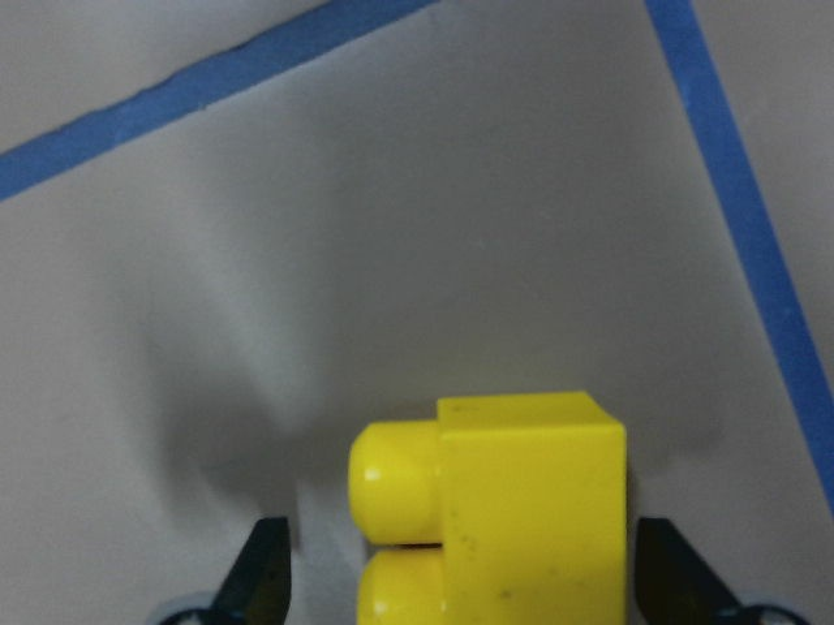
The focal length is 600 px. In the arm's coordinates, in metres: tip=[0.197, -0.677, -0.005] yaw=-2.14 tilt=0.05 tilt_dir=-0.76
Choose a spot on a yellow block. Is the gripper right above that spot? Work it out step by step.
Yellow block: at (511, 481)
Where the gripper would land: (467, 531)
Error right in the image ~ 0.008 m
Error up in the image ~ 0.024 m
Image right, in the arm's axes = (cos(yaw), sin(yaw)) = (cos(-2.14), sin(-2.14)) = (-0.539, -0.842)
Image up, in the arm's axes = (-sin(yaw), cos(yaw)) = (0.842, -0.539)
Move = error right * image right + error up * image up = 0.008 * (-0.539, -0.842) + 0.024 * (0.842, -0.539) = (0.016, -0.020) m
Target = tip + move = (0.197, -0.677) + (0.016, -0.020) = (0.213, -0.697) m
Length of the move = sqrt(0.016**2 + (-0.020)**2) = 0.026 m
Lined up (within 0.02 m)? 0.026 >= 0.02, so no
